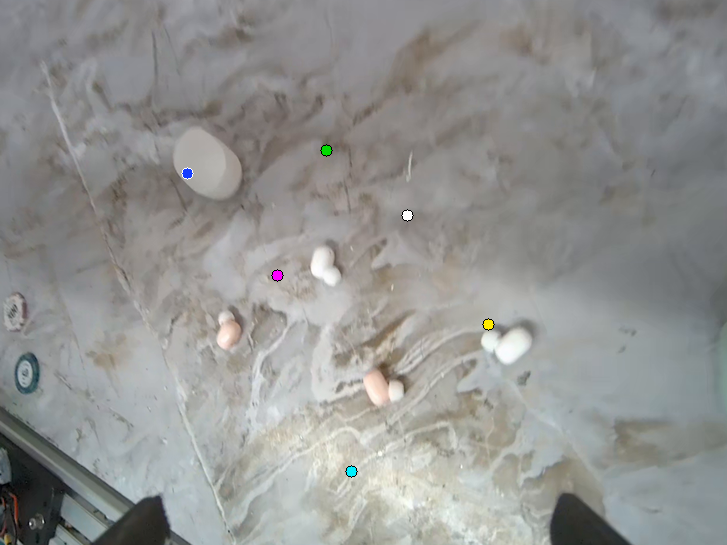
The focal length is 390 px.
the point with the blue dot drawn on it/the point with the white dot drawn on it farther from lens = the point with the blue dot drawn on it
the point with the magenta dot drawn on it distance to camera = 0.302 m
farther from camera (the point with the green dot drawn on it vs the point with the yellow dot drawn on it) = the point with the green dot drawn on it
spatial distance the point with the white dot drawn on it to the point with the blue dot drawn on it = 0.180 m
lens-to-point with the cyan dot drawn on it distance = 0.263 m
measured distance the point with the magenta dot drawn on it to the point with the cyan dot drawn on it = 0.144 m
